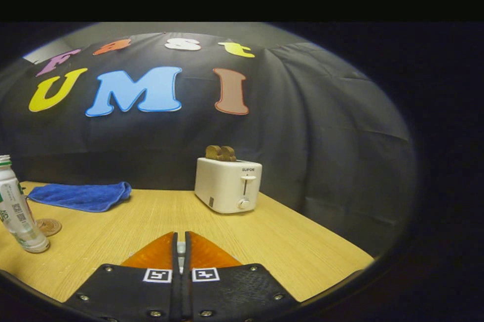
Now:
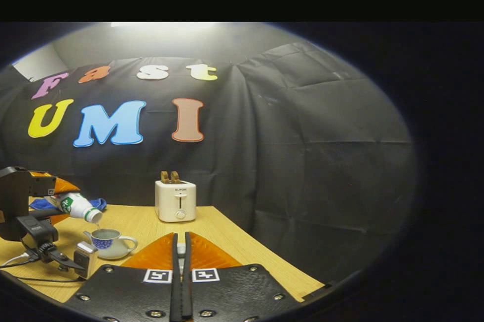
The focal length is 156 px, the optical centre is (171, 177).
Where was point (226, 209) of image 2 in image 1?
[276, 195]
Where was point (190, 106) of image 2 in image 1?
[233, 77]
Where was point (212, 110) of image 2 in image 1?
[254, 85]
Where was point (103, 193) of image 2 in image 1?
[126, 174]
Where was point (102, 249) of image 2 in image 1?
hidden
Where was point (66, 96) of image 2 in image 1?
[78, 67]
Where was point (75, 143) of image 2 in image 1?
[89, 112]
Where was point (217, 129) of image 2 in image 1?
[261, 105]
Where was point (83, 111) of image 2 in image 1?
[100, 77]
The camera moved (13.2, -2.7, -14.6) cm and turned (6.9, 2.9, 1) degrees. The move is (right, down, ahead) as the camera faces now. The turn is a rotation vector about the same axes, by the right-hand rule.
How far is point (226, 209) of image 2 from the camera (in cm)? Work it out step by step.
Match in image 1: (276, 195)
Lens distortion: too large to triangulate
Depth by eye ≈ 69.5 cm
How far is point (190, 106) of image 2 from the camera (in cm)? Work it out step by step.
Match in image 1: (233, 77)
Lens distortion: too large to triangulate
Depth by eye ≈ 73.2 cm
